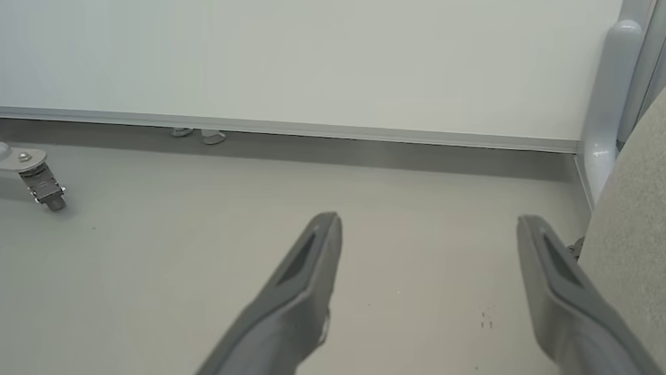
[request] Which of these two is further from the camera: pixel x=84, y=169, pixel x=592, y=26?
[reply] pixel x=84, y=169
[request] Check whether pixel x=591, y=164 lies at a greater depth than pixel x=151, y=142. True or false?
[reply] False.
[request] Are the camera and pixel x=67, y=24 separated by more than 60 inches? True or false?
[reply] False.
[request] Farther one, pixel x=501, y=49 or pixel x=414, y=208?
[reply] pixel x=414, y=208
